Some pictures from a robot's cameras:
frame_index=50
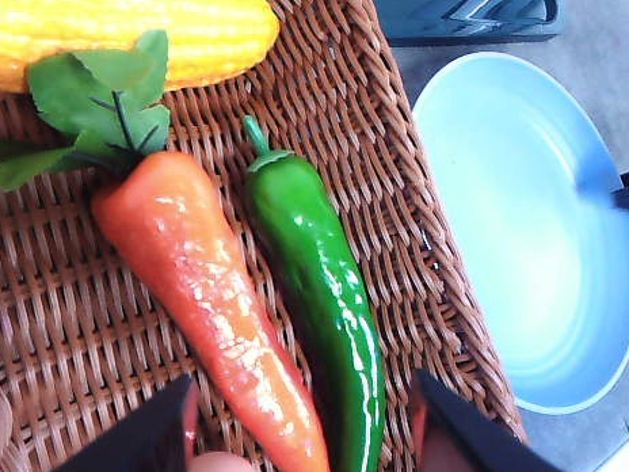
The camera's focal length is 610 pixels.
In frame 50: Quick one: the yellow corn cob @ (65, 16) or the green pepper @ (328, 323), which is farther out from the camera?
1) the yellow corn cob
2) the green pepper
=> 2
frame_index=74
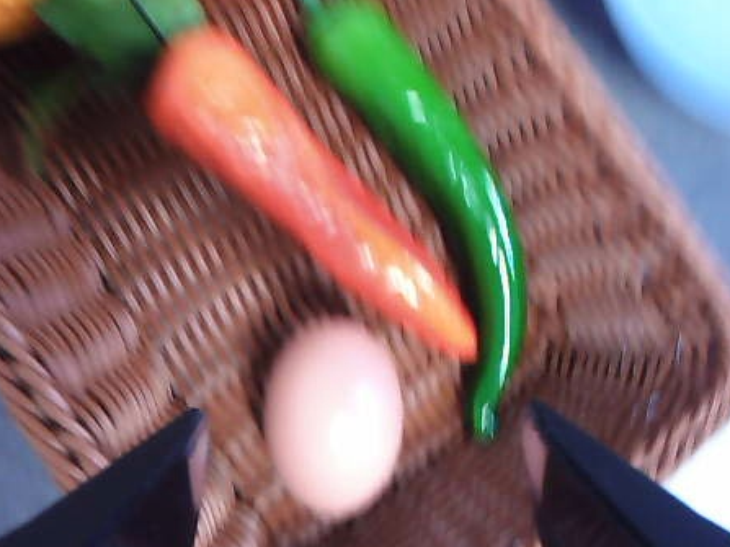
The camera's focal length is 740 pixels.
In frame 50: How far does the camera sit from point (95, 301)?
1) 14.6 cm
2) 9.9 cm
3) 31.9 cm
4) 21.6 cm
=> 4
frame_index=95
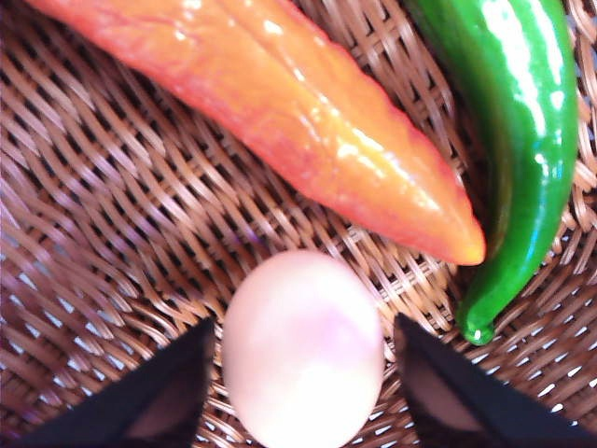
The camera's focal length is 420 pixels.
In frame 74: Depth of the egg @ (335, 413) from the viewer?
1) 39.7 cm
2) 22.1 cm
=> 2
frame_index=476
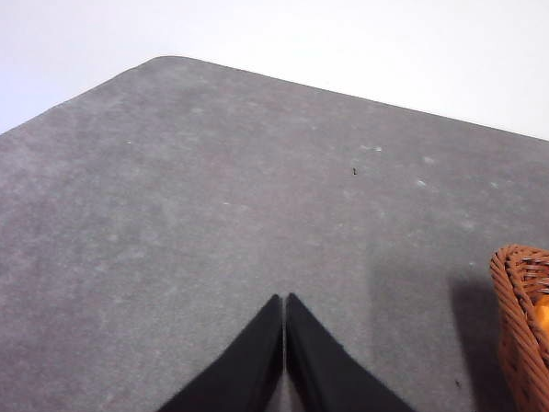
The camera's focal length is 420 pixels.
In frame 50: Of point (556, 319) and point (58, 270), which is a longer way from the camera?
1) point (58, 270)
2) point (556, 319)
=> 2
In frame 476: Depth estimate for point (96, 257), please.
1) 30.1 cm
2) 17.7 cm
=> 1
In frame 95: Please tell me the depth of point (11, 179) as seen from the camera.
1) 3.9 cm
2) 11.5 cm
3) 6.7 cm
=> 2
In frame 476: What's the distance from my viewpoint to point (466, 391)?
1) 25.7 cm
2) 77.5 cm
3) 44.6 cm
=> 1
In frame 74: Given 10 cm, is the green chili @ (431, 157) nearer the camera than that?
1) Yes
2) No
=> 2
